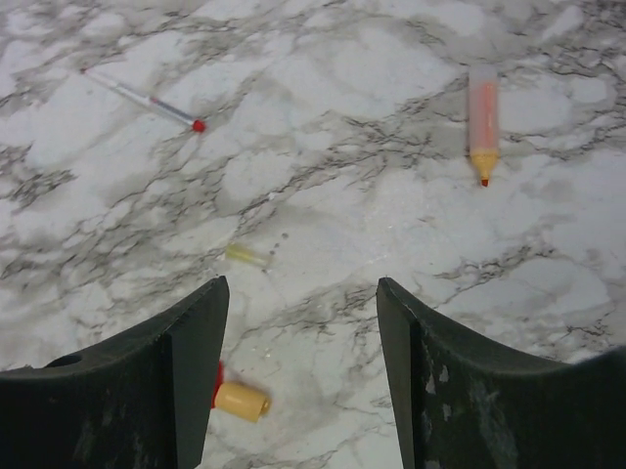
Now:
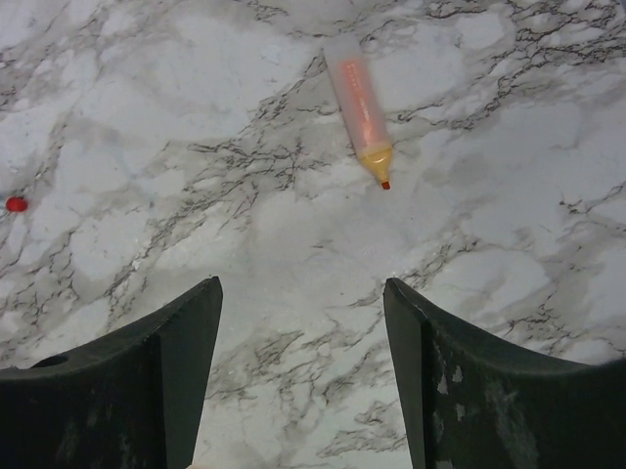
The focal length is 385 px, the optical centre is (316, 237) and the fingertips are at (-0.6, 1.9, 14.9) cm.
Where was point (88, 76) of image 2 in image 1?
[284, 50]
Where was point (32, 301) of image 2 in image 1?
[179, 203]
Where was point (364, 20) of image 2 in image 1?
[500, 62]
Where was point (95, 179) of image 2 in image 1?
[263, 123]
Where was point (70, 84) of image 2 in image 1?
[269, 53]
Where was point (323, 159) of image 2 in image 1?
[444, 154]
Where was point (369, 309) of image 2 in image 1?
[450, 283]
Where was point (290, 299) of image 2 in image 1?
[388, 257]
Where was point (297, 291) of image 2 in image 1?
[395, 252]
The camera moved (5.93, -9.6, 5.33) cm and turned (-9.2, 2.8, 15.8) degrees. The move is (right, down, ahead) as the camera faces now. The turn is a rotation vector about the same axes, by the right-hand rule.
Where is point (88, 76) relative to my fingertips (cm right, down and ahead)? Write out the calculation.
In image 1: (284, 50)
Lens distortion: small
With the camera's turn undone = (284, 50) rotated by (9.2, -2.8, -15.8) degrees = (197, -14)
Shift in x = 197 - 88 = 109 px
Pixels from centre = 197 - 316 = -119 px
Depth = (focal length * move right - pixels from centre * move ahead) / shift = (385 * 5.93 - (-119) * 5.33) / 109 = (2283.05 - (-634.27)) / 109 = 2917.32 / 109 = 26.8 cm
Right of the camera: about -16.1 cm
Down from the camera: about -11.3 cm
From the fingertips = (right, down, depth) - fingertips = (-16.1, -11.3, 26.8) - (-0.6, 1.9, 14.9) = (-15.5, -13.2, 11.9) cm
Between the fingers? no
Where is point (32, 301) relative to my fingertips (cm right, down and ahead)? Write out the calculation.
In image 1: (179, 203)
Lens distortion: small
With the camera's turn undone = (179, 203) rotated by (9.2, -2.8, -15.8) degrees = (142, 182)
Shift in y = 182 - 301 = -119 px
Pixels from centre = 182 - 237 = -55 px
Depth = (focal length * move down - pixels from centre * move ahead) / shift = (385 * (-9.6) - (-55) * 5.33) / (-119) = (-3696 - (-293.15)) / (-119) = -3402.85 / (-119) = 28.6 cm
Right of the camera: about -21.4 cm
Down from the camera: about 4.9 cm
From the fingertips = (right, down, depth) - fingertips = (-21.4, 4.9, 28.6) - (-0.6, 1.9, 14.9) = (-20.8, 3.0, 13.7) cm
Between the fingers? no
